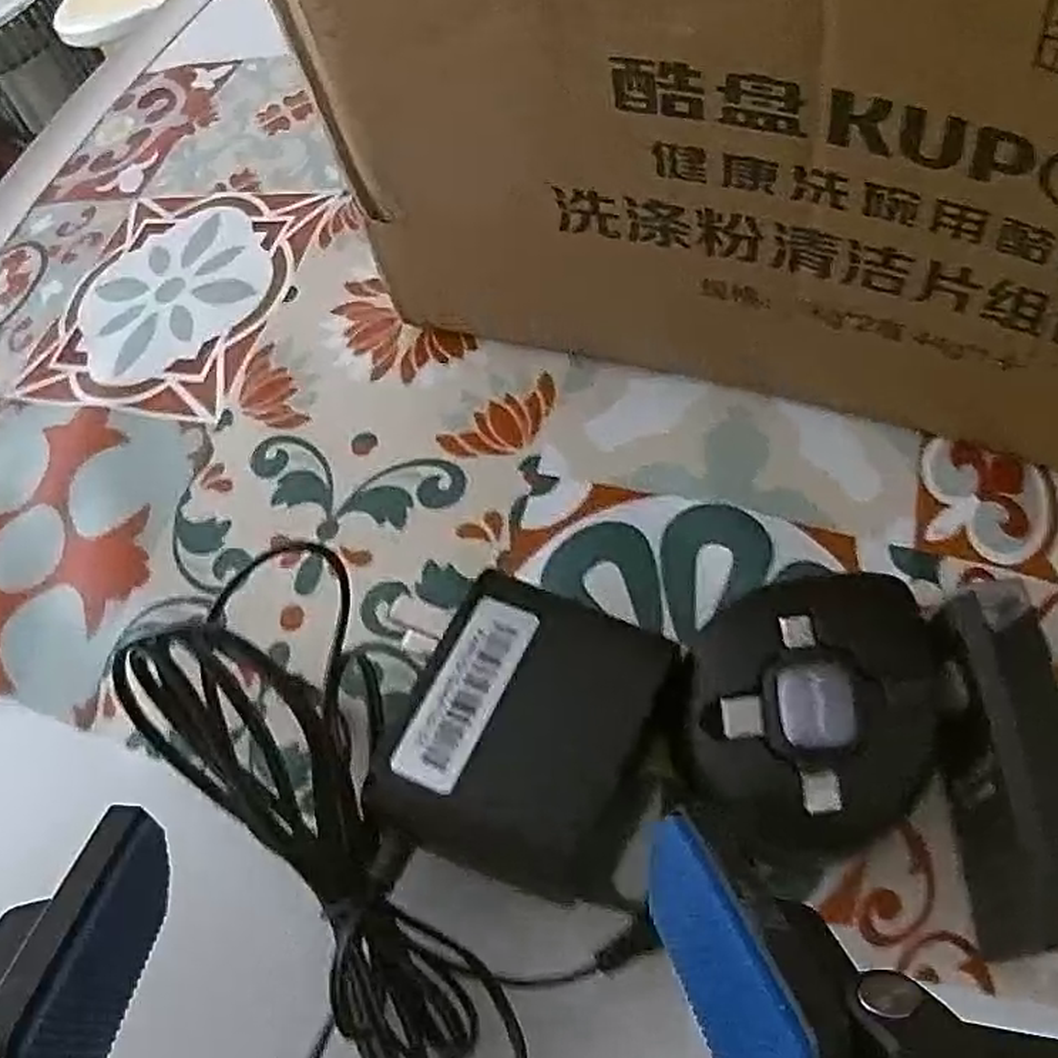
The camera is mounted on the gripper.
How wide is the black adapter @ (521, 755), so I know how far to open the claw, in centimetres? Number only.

4.3

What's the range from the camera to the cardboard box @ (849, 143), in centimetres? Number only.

12.2

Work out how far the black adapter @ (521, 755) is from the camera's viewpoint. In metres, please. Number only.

0.149

